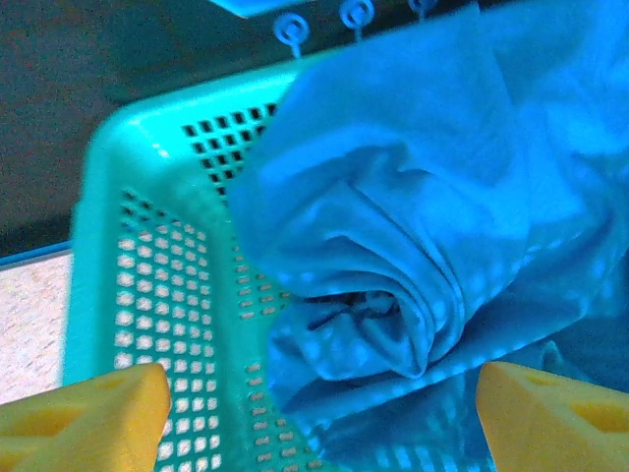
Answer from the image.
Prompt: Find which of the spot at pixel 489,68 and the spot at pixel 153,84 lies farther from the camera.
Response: The spot at pixel 153,84.

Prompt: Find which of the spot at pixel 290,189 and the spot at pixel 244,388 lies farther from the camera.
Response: The spot at pixel 244,388.

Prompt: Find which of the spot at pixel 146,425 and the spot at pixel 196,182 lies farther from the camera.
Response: The spot at pixel 196,182.

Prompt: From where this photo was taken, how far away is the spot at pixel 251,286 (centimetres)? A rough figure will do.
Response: 28 centimetres.

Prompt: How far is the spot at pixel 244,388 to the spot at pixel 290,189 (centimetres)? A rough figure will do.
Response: 13 centimetres.

